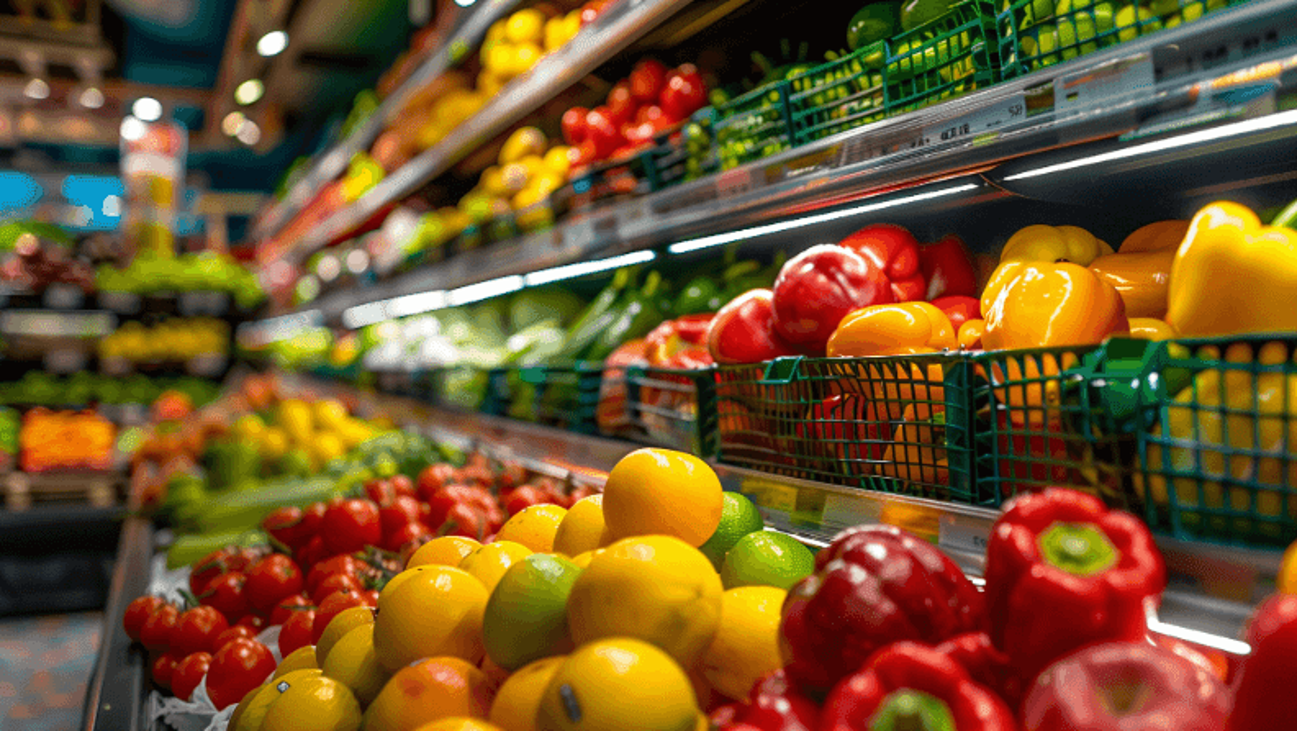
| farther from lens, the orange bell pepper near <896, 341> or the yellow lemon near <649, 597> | the orange bell pepper |
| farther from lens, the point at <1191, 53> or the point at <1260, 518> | the point at <1191, 53> |
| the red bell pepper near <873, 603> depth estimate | 43.3 centimeters |
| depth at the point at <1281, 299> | 45.5 centimeters |
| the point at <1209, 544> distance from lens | 43.7 centimeters |
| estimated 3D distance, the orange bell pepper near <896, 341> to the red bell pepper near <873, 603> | 24.2 centimeters |
